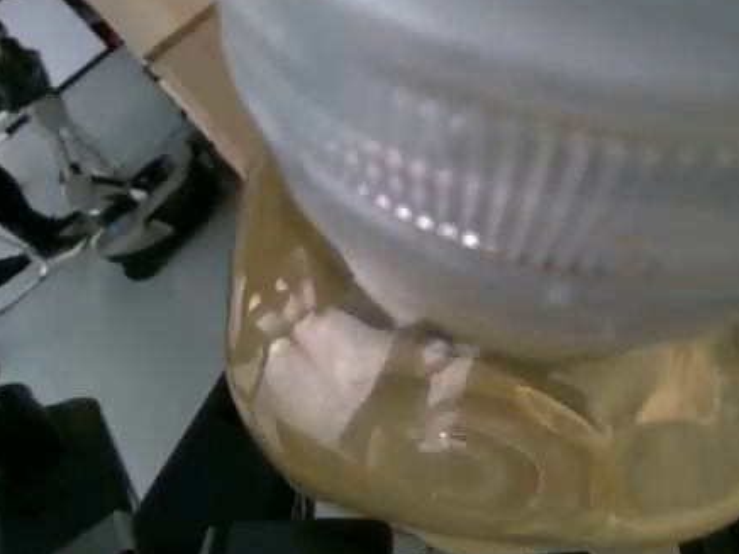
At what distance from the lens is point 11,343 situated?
2.474m

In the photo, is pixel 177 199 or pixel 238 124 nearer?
pixel 238 124

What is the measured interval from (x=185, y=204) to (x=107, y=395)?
0.770m

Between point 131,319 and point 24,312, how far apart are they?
73.1 cm

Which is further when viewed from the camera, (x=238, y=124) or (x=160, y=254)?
(x=160, y=254)

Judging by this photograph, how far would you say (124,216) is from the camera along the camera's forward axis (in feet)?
7.417

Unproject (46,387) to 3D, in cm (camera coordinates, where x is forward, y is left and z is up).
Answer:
(215.7, 118.2, -40.7)

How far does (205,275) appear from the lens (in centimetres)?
214.8

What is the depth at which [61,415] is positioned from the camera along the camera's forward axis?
0.643 metres

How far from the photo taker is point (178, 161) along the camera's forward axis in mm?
2283

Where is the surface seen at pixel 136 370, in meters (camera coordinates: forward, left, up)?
(1.991, 0.795, -0.321)

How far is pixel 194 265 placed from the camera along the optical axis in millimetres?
2223

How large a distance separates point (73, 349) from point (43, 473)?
1813 mm

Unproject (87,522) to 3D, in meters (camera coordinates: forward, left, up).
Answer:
(0.540, 0.261, -0.230)

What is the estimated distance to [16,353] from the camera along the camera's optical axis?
94.65 inches

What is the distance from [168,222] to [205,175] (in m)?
0.243

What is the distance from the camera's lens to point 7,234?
2690 mm

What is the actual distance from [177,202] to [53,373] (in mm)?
789

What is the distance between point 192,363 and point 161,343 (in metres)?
0.205

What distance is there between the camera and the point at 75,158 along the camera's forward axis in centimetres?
224.5
